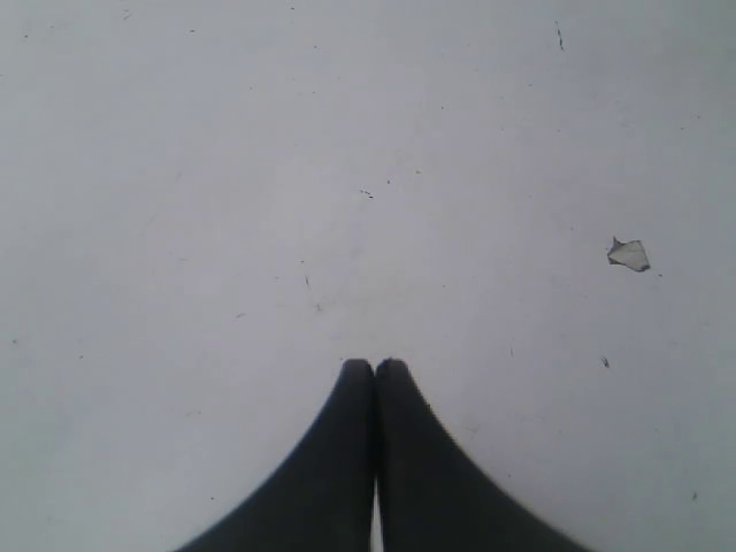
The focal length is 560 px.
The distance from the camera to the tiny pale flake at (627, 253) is 28.5 cm.
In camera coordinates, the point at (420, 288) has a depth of 26.2 cm.
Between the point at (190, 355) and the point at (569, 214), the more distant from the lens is the point at (569, 214).
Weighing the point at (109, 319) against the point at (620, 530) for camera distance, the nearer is the point at (620, 530).
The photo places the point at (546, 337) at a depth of 25.0 cm.
